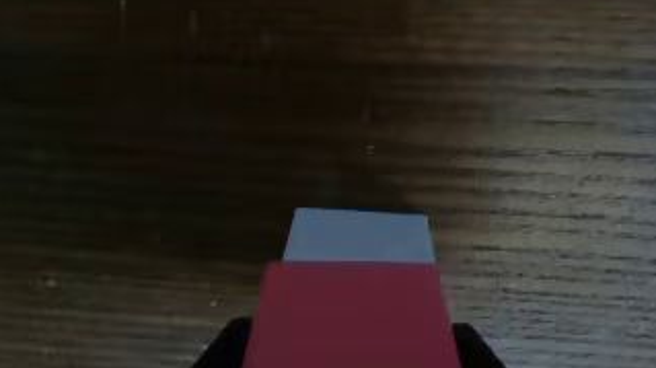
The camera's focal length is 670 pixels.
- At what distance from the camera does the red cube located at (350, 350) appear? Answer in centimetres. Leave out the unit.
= 8.4
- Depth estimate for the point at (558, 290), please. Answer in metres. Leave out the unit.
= 0.136
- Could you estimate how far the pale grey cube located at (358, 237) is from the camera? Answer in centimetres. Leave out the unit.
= 11.9
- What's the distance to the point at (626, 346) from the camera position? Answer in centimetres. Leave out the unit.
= 14.0
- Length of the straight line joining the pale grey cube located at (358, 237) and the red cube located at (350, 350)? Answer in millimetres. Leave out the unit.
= 37
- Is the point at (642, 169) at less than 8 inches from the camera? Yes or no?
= Yes
